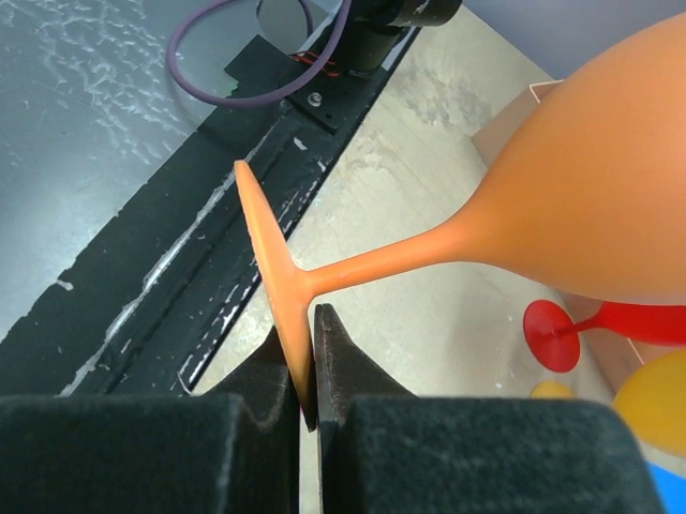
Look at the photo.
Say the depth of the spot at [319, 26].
49.8 centimetres
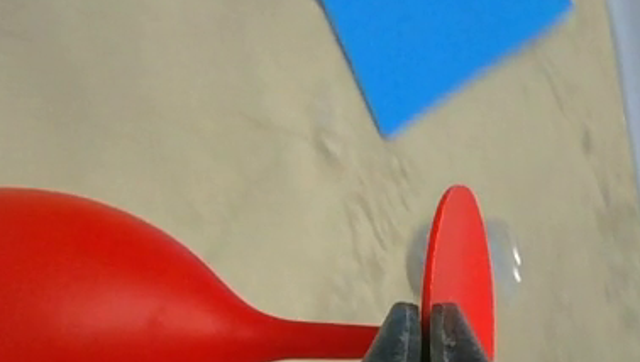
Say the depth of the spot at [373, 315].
46.3 centimetres
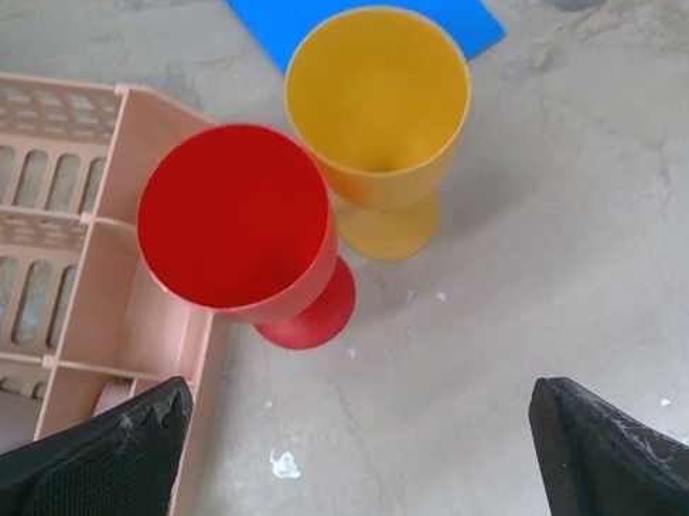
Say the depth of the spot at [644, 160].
42.7 centimetres
